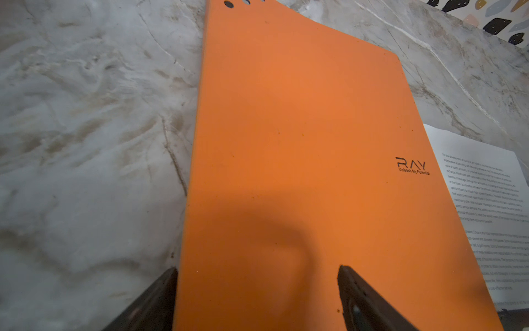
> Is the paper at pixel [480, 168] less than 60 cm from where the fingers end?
Yes
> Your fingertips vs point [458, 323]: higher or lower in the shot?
Higher
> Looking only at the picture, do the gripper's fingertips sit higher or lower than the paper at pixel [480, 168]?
Lower
